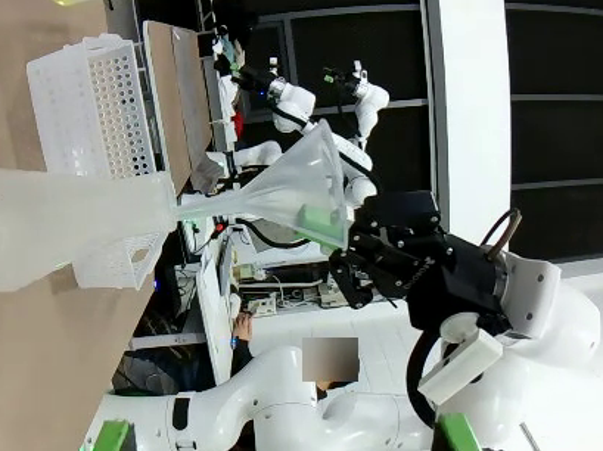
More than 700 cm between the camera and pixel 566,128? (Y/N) N.
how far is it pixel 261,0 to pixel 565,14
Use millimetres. About 2722 mm apart.
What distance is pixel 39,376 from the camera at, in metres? About 0.444 m.
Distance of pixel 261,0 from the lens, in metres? It's 4.175 m away.
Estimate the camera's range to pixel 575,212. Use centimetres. It's roughly 493.2 cm from the lens.
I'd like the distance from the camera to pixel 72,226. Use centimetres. About 36.7 cm from the camera.
